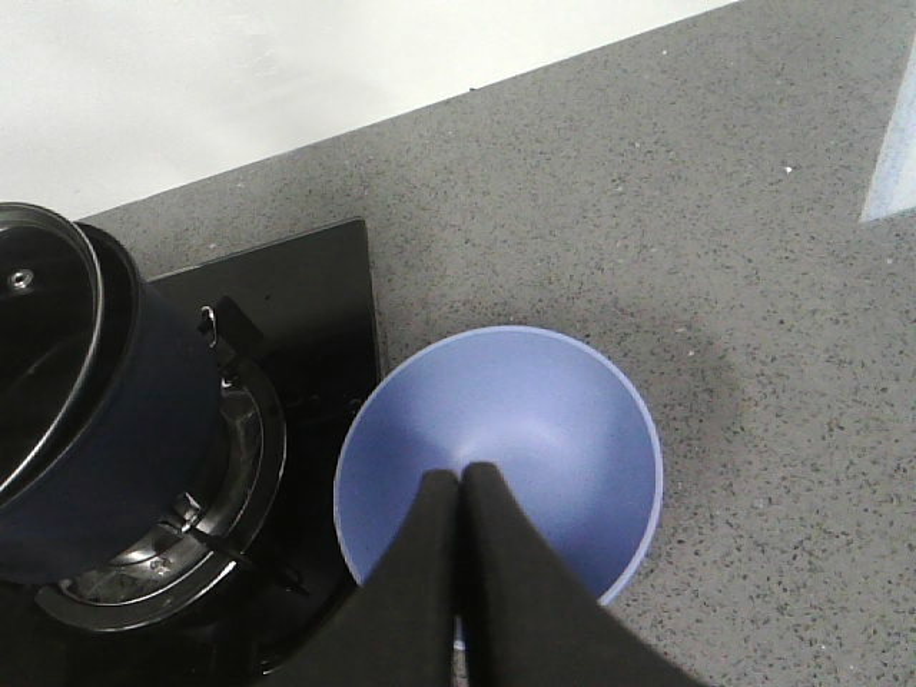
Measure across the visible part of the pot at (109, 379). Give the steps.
True span ~ 15.6 cm
Edge pixels: (109, 236), (109, 558)
Span in the image = 558 - 236 = 322 px
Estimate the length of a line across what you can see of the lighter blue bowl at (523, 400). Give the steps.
True span ~ 14.9 cm
Edge pixels: (344, 445), (662, 473)
Span in the image = sqrt((662 - 344)**2 + (473 - 445)**2) = 319 px
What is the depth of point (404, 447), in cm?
36.8
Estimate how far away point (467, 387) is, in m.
0.378
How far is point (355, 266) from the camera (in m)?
0.495
